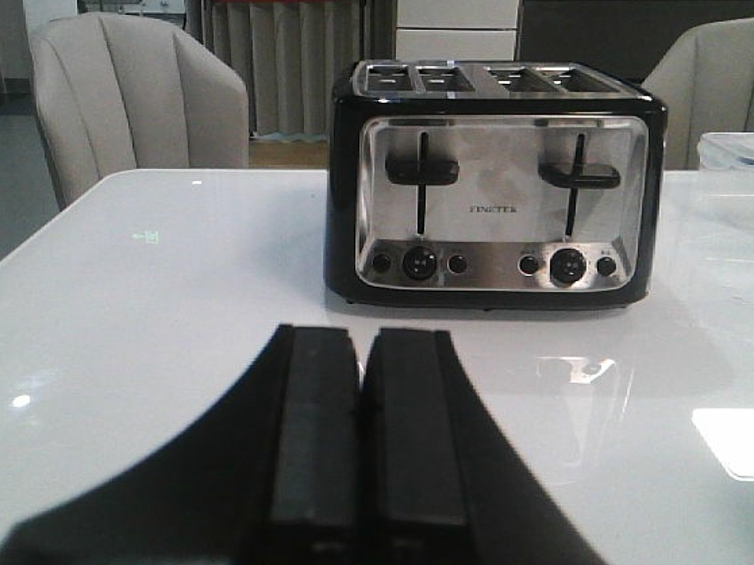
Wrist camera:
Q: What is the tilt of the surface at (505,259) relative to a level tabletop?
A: 65°
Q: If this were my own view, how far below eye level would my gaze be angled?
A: 26°
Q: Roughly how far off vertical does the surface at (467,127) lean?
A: 16°
